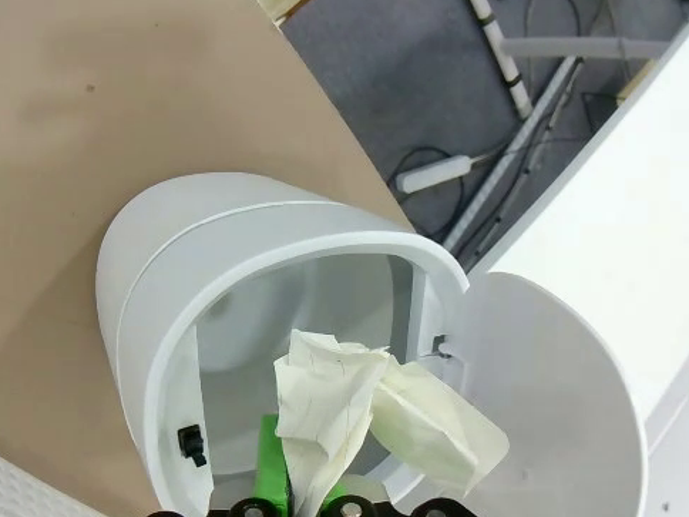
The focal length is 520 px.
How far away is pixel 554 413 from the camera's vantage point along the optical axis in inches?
5.39

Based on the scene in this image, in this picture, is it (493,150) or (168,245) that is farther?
(493,150)

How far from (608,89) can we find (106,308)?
2.175 m

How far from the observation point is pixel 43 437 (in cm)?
25.2

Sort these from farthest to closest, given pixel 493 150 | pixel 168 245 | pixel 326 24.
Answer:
pixel 493 150, pixel 326 24, pixel 168 245

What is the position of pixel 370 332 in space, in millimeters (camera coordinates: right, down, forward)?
(14, 38, 263)

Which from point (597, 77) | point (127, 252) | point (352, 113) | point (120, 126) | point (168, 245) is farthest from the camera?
point (597, 77)

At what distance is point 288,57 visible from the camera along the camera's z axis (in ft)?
0.882

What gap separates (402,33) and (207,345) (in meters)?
1.239

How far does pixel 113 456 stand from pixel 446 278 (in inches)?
9.03

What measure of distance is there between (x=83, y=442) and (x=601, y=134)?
52.3cm

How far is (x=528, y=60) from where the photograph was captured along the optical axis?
1.599 m

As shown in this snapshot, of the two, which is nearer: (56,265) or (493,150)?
(56,265)

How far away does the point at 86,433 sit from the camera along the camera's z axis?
0.265m

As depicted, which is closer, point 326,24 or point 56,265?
point 56,265

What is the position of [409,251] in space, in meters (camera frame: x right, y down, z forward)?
(0.022, -0.003, 0.176)

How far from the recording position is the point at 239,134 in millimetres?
267

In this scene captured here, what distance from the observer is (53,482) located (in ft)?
0.855

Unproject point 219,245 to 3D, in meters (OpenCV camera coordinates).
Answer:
(-0.038, -0.004, 0.155)

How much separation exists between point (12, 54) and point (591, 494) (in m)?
0.282

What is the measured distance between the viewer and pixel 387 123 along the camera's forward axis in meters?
1.367

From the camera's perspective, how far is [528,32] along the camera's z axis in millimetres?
1567

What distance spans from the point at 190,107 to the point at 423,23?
1.268 metres
